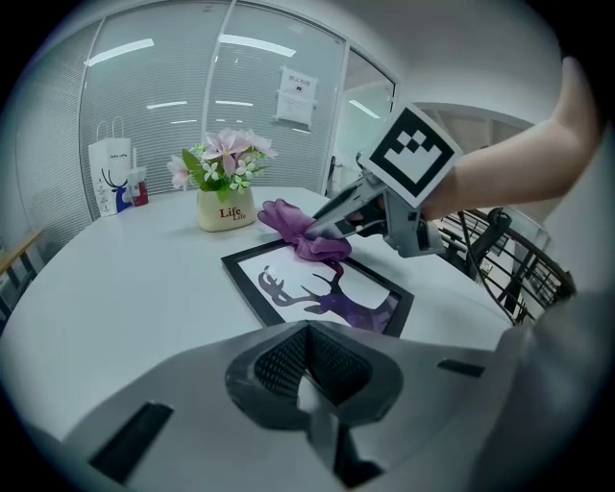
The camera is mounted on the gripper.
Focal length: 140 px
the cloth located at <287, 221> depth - 0.203 meters
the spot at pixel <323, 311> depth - 0.131 meters
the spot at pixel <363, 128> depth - 1.557 meters
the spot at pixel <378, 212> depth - 0.142 meters
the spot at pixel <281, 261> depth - 0.190 meters
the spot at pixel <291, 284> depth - 0.157 meters
